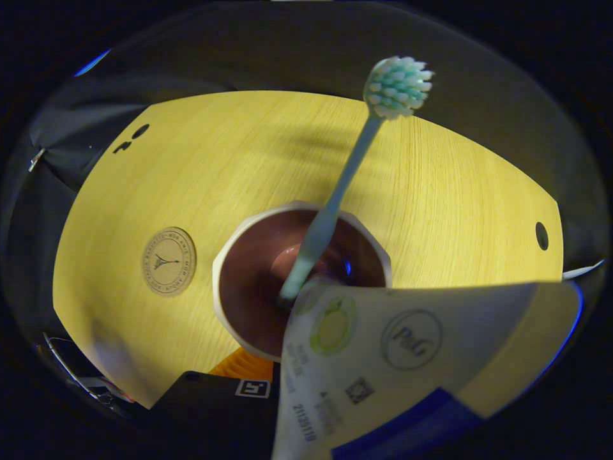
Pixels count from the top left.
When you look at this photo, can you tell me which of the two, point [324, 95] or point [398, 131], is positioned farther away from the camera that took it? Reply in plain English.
Of point [324, 95] and point [398, 131], the one farther from the camera is point [324, 95].
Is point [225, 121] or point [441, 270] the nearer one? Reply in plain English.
Between point [441, 270] and point [225, 121], the nearer to the camera turns out to be point [441, 270].
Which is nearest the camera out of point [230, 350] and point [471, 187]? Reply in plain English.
In the comparison between point [230, 350] and point [471, 187], the closer to the camera is point [230, 350].
